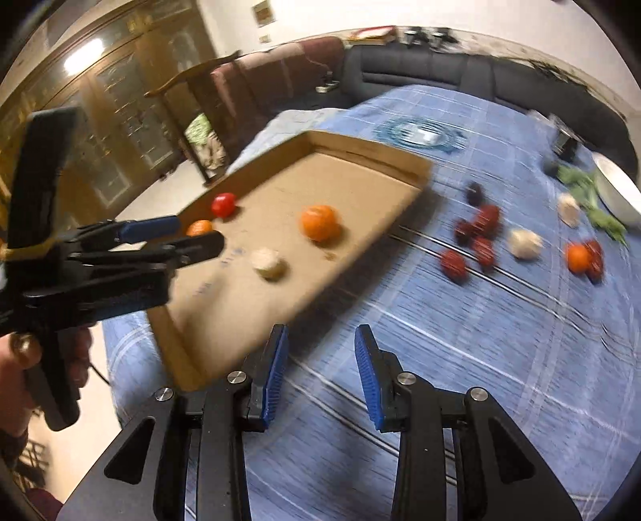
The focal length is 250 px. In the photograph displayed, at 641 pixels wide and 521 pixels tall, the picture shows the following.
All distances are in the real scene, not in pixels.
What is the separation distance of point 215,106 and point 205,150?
130.5 cm

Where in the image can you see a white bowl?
[619,192]

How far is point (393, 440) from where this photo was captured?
12.4cm

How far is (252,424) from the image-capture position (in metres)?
0.06

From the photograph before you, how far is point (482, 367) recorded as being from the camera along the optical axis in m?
0.14

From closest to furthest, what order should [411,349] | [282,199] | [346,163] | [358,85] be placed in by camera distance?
[411,349] < [282,199] < [346,163] < [358,85]

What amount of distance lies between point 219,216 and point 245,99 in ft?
3.07

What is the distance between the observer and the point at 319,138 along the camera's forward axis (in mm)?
316

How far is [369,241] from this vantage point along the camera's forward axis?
0.18 m

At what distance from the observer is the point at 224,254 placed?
24.5cm

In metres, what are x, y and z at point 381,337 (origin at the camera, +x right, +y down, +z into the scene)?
(0.045, 0.050, 0.168)

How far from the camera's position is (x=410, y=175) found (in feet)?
0.81

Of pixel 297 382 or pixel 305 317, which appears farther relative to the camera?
pixel 305 317

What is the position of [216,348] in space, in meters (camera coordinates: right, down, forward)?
(-0.084, 0.067, 0.184)

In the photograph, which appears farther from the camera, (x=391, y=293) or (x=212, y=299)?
(x=212, y=299)

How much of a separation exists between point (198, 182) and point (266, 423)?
8.107 feet

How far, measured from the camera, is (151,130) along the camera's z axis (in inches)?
84.78

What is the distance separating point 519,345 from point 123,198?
3468 millimetres
